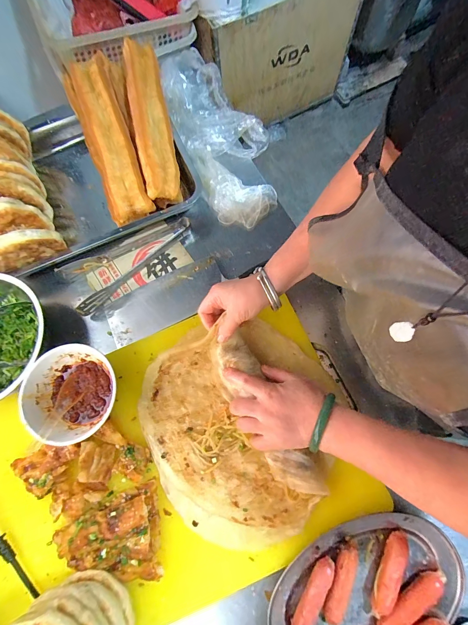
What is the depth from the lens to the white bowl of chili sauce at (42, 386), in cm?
41.6
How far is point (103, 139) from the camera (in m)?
0.480
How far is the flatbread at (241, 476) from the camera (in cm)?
40.5
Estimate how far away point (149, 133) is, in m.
0.481
